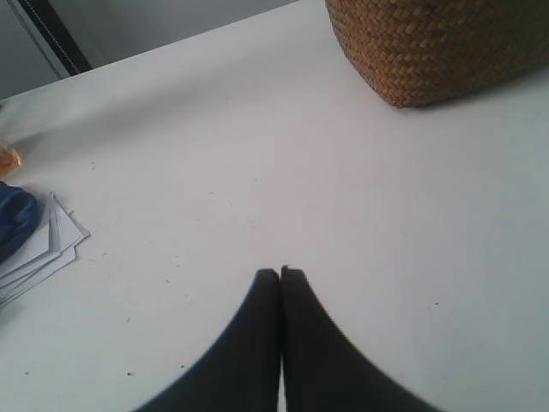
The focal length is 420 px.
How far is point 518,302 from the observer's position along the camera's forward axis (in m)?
0.220

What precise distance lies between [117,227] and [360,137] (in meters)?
0.223

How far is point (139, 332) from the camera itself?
0.905ft

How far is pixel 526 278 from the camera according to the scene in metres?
0.229

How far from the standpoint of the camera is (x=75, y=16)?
37.01 inches

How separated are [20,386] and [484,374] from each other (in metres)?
0.273

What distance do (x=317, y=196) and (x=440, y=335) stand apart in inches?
5.29

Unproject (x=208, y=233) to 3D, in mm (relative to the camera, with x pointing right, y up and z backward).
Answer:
(-50, -36, -327)

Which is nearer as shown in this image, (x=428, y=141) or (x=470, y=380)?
(x=470, y=380)

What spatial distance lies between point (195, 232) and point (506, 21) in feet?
0.888

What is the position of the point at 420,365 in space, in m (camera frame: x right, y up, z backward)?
(0.073, -0.088, -0.211)

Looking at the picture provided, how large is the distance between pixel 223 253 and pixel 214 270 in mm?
15

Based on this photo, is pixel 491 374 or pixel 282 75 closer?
pixel 491 374

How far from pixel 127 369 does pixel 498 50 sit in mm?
334

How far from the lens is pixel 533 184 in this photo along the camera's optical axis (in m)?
0.275

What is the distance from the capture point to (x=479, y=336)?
0.700 feet

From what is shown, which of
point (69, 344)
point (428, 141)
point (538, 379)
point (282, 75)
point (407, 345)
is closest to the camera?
point (538, 379)

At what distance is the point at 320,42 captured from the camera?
1.746 ft

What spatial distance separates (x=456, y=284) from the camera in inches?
9.35

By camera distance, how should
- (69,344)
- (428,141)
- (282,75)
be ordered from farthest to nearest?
(282,75) > (428,141) > (69,344)

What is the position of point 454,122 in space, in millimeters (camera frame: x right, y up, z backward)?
(147, 52, -344)

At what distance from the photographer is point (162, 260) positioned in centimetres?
31.9

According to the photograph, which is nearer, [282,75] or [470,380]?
[470,380]
